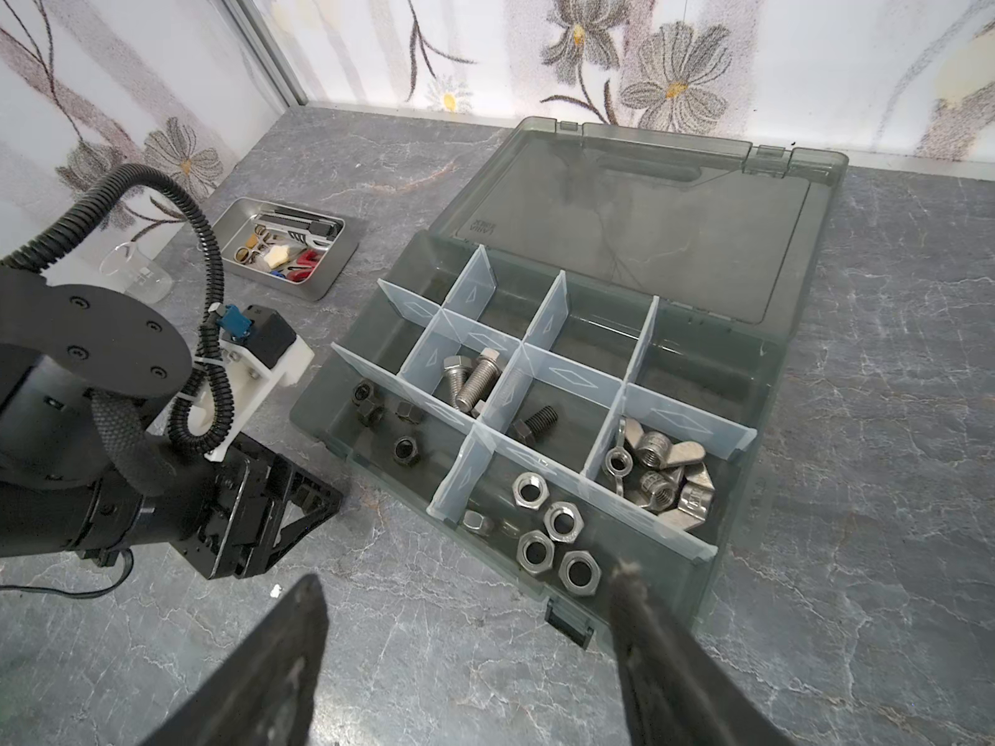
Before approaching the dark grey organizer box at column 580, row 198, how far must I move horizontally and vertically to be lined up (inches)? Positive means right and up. (4.6, 1.5)
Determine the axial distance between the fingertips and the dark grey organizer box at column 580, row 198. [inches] 14.9
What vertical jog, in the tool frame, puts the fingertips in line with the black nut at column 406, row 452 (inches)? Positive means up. -5.0
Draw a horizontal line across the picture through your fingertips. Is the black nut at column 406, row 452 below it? no
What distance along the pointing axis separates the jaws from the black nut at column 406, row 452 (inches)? 8.4
